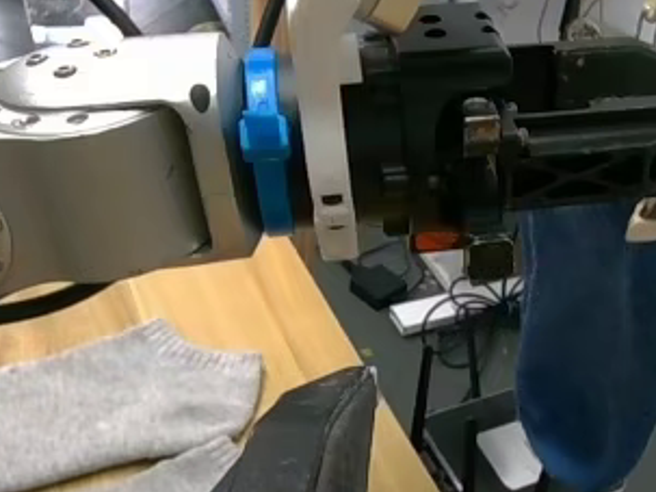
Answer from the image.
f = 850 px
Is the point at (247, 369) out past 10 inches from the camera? Yep
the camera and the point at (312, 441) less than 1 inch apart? Nope
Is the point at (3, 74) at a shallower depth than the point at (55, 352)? Yep
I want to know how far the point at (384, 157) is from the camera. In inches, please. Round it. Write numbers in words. Nine inches
